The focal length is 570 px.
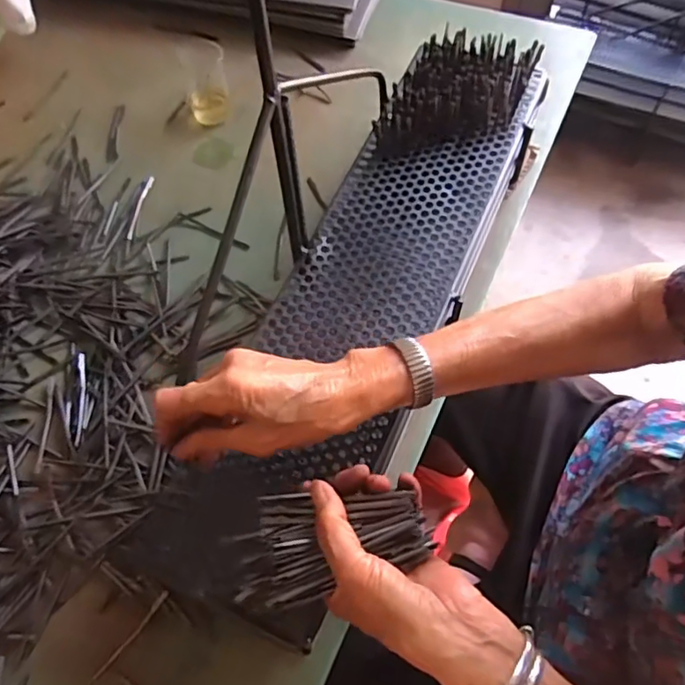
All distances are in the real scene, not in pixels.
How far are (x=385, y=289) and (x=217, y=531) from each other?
24.5 centimetres

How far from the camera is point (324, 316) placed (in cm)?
49.6

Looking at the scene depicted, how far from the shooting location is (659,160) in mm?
1458

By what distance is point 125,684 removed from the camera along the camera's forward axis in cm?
42.8

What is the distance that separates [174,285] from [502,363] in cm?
36.9

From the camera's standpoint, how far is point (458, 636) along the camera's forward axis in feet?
0.974

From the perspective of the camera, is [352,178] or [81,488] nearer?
[81,488]

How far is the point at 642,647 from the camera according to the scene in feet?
1.050

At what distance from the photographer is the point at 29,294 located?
0.602 meters

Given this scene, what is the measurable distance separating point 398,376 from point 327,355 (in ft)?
0.385

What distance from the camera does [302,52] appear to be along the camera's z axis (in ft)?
2.615

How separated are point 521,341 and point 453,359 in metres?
0.051

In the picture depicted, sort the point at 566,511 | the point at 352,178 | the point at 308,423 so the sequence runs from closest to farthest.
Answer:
the point at 308,423
the point at 566,511
the point at 352,178

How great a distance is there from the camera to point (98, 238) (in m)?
0.640

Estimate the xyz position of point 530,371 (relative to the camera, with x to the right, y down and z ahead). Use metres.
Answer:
(0.136, 0.021, 0.410)

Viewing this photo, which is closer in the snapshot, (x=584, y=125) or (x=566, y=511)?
(x=566, y=511)

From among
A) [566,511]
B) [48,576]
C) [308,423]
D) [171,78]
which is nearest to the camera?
[308,423]

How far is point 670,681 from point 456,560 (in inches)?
12.67

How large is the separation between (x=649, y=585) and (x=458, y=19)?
830 millimetres

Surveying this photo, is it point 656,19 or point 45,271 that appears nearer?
point 45,271

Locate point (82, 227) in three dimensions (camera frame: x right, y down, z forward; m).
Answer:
(-0.292, -0.128, 0.640)

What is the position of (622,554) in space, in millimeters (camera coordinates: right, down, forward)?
(193, 146, 384)

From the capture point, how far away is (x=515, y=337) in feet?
1.303
